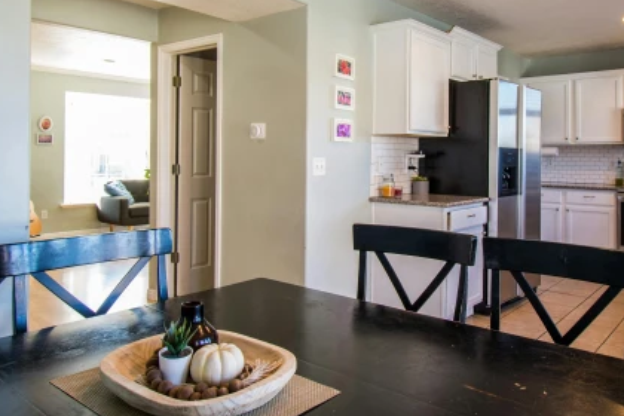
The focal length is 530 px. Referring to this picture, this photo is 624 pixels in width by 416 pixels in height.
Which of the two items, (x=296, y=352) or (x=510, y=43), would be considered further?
(x=510, y=43)

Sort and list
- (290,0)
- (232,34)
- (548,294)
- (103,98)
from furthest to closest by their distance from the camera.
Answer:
(103,98), (548,294), (232,34), (290,0)

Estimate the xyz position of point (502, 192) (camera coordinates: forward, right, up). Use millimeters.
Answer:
(4144, 1567, 133)

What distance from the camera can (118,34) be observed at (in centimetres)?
430

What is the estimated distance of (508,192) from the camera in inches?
166

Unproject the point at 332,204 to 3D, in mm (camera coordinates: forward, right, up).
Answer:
(3597, 153, 37)

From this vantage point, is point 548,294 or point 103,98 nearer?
point 548,294

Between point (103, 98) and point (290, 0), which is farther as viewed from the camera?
point (103, 98)

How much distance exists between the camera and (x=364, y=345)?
54.9 inches

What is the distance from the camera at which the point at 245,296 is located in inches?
73.8

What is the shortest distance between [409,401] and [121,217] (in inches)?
298

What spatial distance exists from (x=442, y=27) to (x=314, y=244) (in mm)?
2440

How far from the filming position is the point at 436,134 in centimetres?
404

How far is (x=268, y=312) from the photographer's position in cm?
168

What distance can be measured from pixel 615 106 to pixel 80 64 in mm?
6825

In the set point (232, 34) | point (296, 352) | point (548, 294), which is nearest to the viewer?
point (296, 352)

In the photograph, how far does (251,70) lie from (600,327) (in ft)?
9.95

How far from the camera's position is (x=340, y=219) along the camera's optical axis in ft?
12.1

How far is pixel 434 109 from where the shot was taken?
13.1ft

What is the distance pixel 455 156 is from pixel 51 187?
21.3ft

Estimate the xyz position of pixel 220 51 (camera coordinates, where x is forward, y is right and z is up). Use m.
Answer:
(3.94, -0.67, 1.18)

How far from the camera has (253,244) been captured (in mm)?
3797

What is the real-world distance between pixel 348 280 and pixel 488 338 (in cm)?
235
